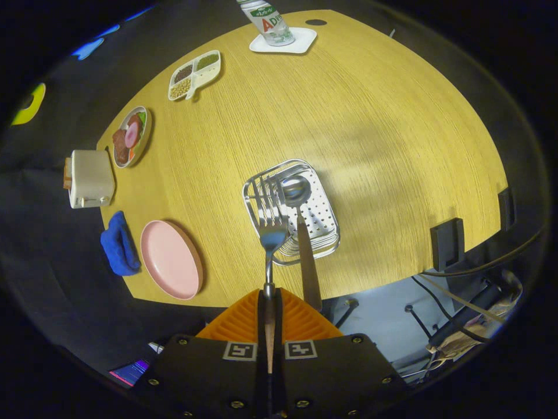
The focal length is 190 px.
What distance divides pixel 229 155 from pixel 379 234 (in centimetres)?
28.0

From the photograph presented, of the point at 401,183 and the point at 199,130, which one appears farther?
the point at 199,130

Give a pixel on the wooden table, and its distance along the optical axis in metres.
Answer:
[359,116], 0.227 metres

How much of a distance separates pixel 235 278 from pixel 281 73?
0.45 meters

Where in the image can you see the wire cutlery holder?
(321, 224)

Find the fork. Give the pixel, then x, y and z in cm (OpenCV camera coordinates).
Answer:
(271, 244), at (-0.6, 3.2, 14.7)

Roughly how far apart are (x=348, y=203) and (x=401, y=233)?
3.81 inches

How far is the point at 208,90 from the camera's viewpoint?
0.30 m

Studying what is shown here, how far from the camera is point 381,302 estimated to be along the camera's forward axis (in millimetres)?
928

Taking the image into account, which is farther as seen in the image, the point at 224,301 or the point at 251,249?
the point at 224,301

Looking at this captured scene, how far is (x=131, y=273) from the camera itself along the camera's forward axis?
39.5 cm

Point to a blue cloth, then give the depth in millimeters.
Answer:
[120,244], 375 millimeters

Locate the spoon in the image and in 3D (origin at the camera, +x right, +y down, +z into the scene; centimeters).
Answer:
(298,201), at (2.5, -1.2, 23.6)

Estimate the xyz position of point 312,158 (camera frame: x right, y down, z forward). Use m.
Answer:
(0.049, -0.085, 0.260)

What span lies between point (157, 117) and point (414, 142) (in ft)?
1.85

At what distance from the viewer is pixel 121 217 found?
415 millimetres

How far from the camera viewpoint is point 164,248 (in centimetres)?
37.1

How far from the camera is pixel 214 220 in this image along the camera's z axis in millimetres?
326

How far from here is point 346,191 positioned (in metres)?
0.25

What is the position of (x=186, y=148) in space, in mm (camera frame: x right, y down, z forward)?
(-187, -146, 331)

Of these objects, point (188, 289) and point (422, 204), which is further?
point (188, 289)

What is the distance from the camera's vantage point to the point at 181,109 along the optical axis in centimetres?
32.8

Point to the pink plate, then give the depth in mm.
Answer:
[170, 259], 369 mm
